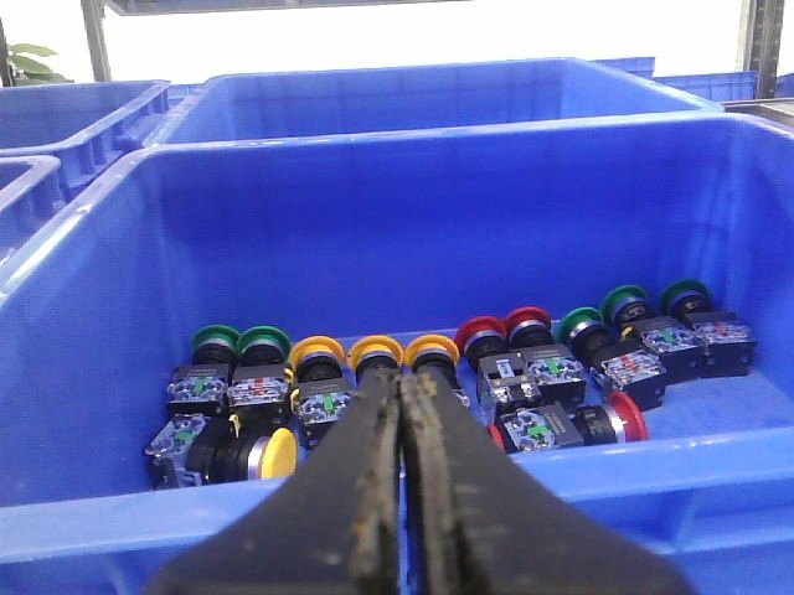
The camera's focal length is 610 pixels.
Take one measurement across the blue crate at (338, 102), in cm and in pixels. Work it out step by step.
Actual size ≈ 42.4 cm
Edge pixels: (176, 111), (647, 82)
Apparent size = √((647 - 176)² + (111 - 82)²) = 472 px
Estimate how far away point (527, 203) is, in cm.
44.1
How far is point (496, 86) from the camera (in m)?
0.731
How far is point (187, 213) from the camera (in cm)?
41.5
